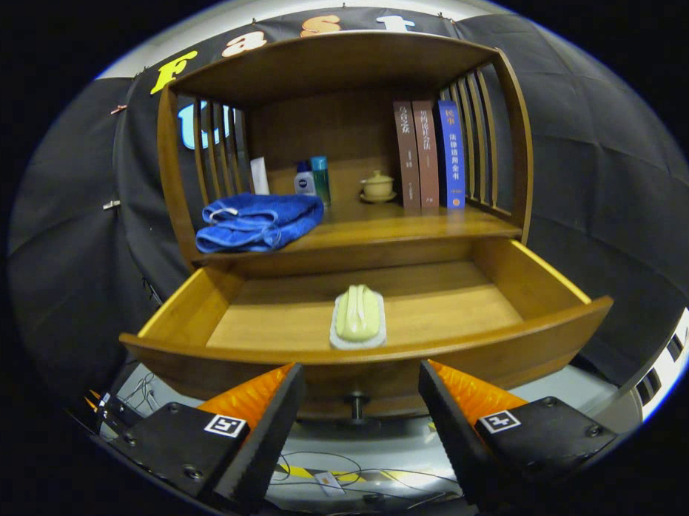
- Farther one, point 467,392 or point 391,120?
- Point 391,120.
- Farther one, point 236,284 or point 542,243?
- Point 542,243.
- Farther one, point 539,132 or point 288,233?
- Point 539,132.
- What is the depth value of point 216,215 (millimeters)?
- About 361 millimetres.
